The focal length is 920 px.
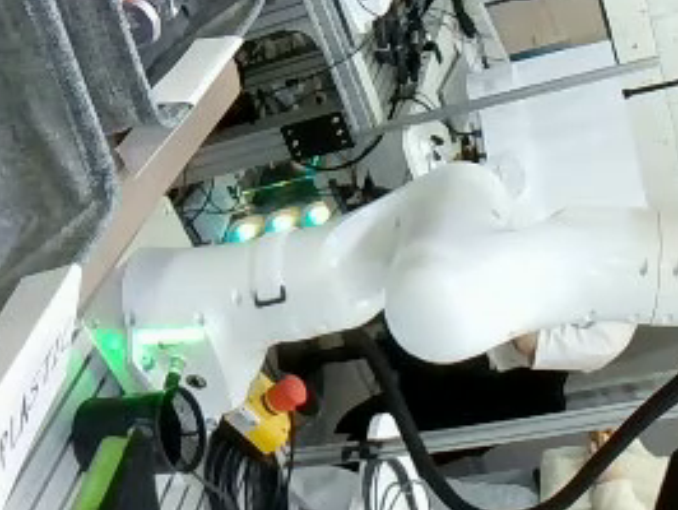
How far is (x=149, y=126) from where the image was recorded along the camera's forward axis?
64.7cm

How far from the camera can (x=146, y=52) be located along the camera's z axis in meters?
0.756

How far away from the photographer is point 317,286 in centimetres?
89.0

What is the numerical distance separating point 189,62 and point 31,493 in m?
0.394

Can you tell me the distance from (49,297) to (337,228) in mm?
438

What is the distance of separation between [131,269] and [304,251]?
7.57 inches

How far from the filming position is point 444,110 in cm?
192.8

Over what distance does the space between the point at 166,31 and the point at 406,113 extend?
4.585 feet

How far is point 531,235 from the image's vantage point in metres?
0.799

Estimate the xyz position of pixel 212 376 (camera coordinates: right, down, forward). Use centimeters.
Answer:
(-13.0, 12.5, 94.4)

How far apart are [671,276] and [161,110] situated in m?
0.437

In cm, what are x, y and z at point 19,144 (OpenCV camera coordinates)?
(-20.3, -7.0, 55.9)

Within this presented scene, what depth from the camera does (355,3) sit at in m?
1.909

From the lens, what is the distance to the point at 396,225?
34.39 inches

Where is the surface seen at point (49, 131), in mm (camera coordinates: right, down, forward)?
(-181, -77, 556)

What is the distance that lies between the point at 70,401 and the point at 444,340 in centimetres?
35.5

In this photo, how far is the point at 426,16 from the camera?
7.269ft

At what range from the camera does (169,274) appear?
941mm
